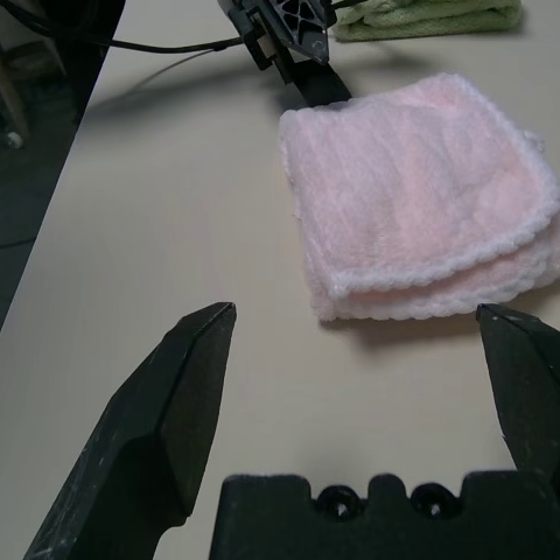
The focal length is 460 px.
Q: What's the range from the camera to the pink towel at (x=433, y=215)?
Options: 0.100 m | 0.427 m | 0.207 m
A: 0.207 m
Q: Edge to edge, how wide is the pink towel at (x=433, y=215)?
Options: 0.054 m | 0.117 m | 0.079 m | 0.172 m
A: 0.117 m
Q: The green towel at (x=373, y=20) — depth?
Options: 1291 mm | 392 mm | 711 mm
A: 392 mm
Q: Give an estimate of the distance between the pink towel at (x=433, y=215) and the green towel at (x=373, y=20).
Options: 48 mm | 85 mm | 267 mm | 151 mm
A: 267 mm
